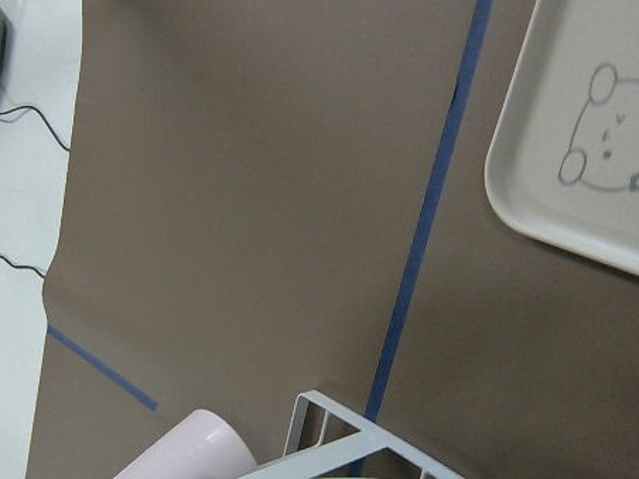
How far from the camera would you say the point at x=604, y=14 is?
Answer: 34.1 centimeters
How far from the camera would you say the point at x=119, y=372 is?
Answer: 60.5 centimeters
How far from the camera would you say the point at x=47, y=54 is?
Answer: 87.0 centimeters
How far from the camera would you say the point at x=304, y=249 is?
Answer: 46.5 centimeters
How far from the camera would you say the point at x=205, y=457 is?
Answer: 36.5 centimeters
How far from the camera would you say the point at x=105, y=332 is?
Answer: 61.6 centimeters
